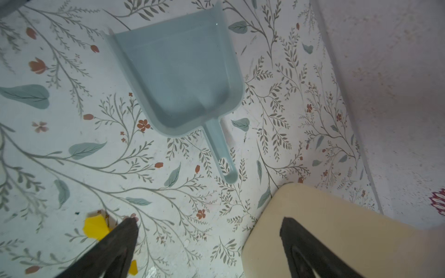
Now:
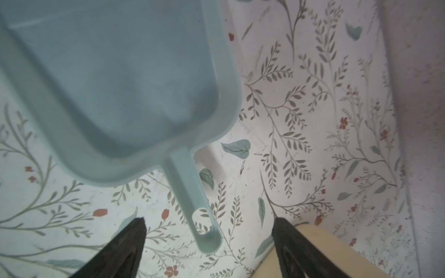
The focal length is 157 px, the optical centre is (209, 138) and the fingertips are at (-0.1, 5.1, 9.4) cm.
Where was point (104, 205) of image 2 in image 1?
[161, 160]
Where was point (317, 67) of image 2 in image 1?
[287, 71]
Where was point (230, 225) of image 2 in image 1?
[239, 180]
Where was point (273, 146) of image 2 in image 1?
[264, 123]
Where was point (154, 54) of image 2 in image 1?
[192, 64]
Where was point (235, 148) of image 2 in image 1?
[240, 124]
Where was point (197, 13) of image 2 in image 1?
[216, 41]
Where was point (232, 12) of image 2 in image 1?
[234, 40]
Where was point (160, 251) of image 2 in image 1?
[193, 197]
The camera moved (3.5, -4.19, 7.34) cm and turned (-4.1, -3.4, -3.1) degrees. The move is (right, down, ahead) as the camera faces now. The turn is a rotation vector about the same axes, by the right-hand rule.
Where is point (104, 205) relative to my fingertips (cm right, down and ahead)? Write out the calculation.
Match in image 1: (161, 160)
Lens distortion: small
Corrected for the turn = (161, 160) rotated by (4.1, 3.4, 3.1) degrees = (171, 146)
Shift in x = 171 − 104 = 67 px
Pixels from centre = 171 − 209 = -38 px
Depth = (focal length × move right − pixels from centre × move ahead) ÷ shift = (157 × 3.5 − (-38) × 7.34) ÷ 67 = (549.5 − (-278.92)) ÷ 67 = 828.42 ÷ 67 = 12.4 cm
Right of the camera ≈ -8.3 cm
Down from the camera ≈ 5.0 cm
Offset = (right, down, depth) − fingertips = (-8.3, 5.0, 12.4) − (-0.1, 5.1, 9.4) = (-8.2, -0.1, 3.0) cm
Between the fingers? no
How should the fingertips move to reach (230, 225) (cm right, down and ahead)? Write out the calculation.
Match in image 1: (239, 180)
Lens distortion: small
Corrected for the turn = (239, 180) rotated by (4.1, 3.4, 3.1) degrees = (246, 170)
Shift in y = 170 − 225 = -55 px
Pixels from centre = 170 − 138 = 32 px
Depth = (focal length × move down − pixels from centre × move ahead) ÷ shift = (157 × (-4.19) − 32 × 7.34) ÷ (-55) = (-657.83 − 234.88) ÷ (-55) = -892.71 ÷ (-55) = 16.2 cm
Right of the camera ≈ 2.2 cm
Down from the camera ≈ 8.5 cm
Offset = (right, down, depth) − fingertips = (2.2, 8.5, 16.2) − (-0.1, 5.1, 9.4) = (2.3, 3.4, 6.8) cm
Between the fingers? no
